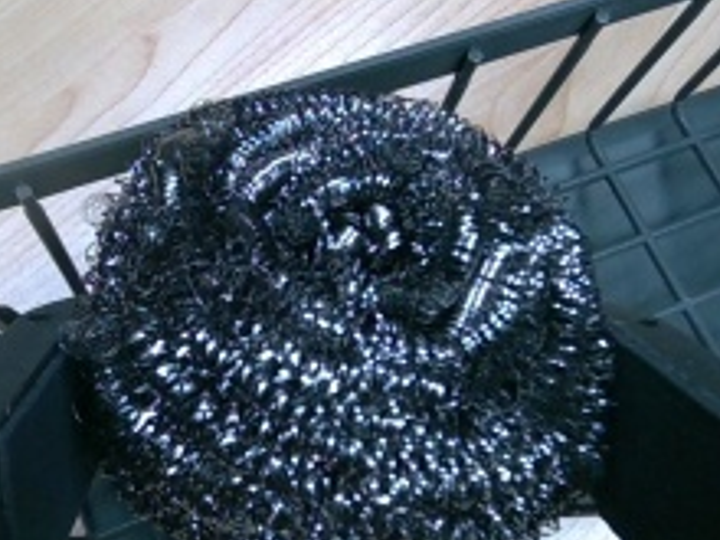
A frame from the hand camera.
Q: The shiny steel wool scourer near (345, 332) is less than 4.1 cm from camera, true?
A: no
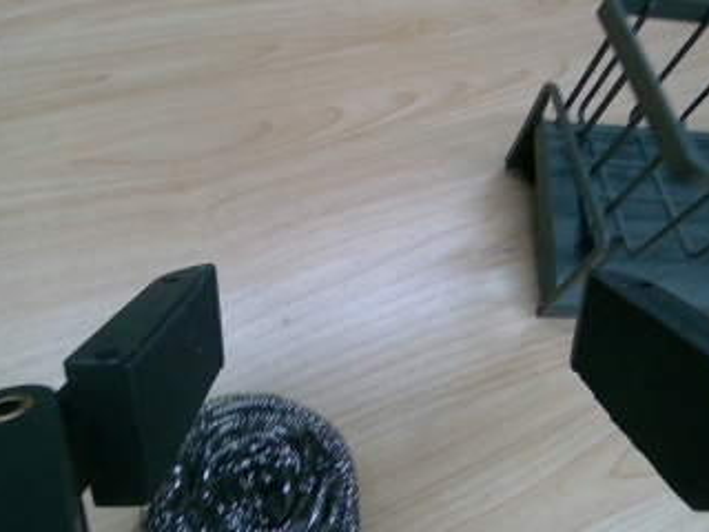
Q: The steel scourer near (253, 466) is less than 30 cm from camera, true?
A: yes
